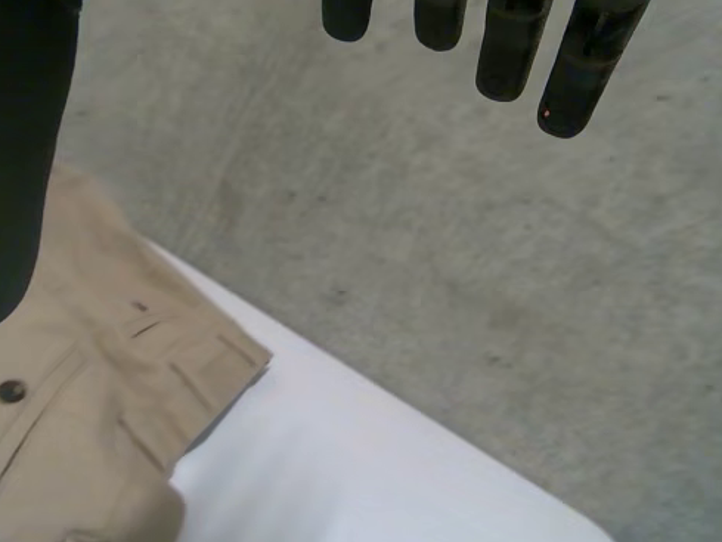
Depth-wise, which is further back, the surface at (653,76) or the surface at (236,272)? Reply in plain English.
Farther: the surface at (236,272)

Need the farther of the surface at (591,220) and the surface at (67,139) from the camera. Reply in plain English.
The surface at (67,139) sits farther back.

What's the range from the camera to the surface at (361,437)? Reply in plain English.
0.616 meters.

